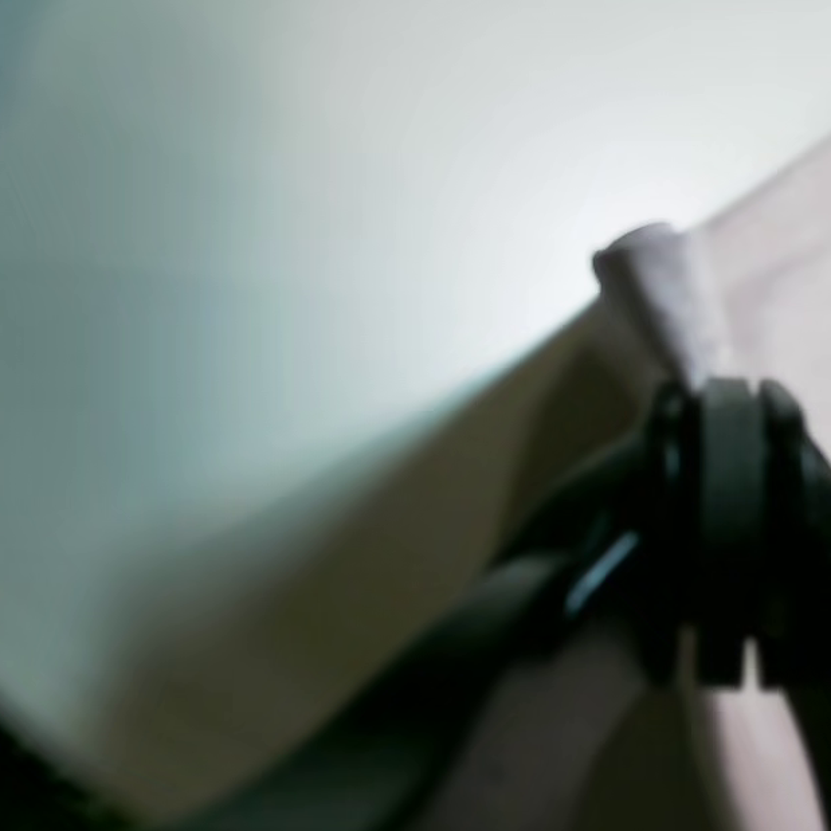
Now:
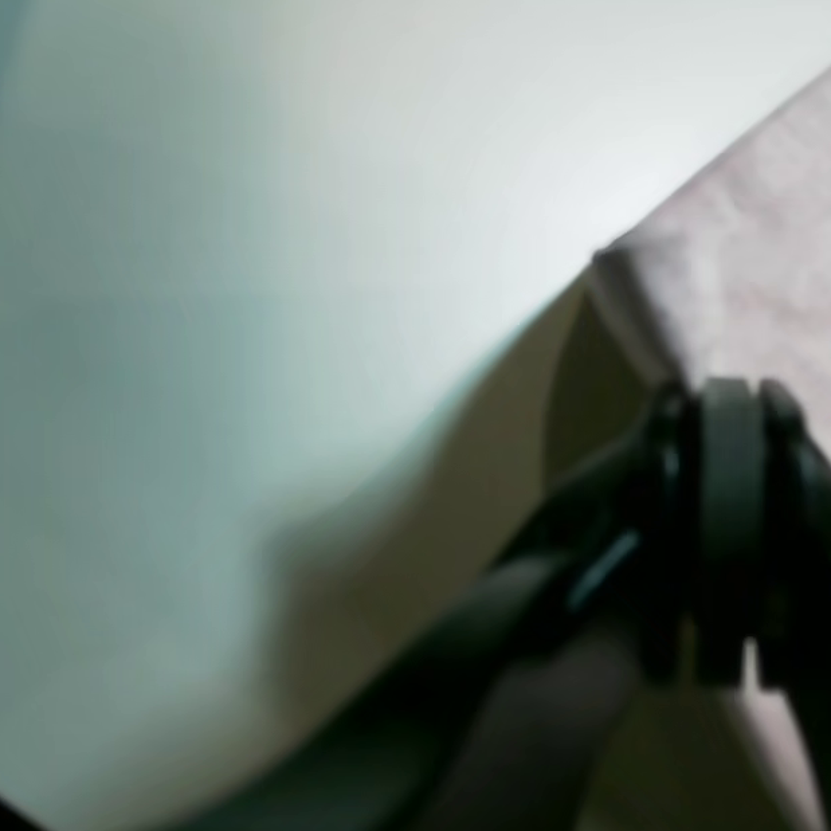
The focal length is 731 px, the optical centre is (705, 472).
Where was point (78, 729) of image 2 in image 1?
[8, 580]
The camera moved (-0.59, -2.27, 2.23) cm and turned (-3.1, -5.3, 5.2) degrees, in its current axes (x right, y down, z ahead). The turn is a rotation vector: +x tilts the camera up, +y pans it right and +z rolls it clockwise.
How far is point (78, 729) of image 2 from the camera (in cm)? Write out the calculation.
In image 1: (8, 580)
Lens distortion: too large to triangulate
Depth by eye ≈ 13.5 cm
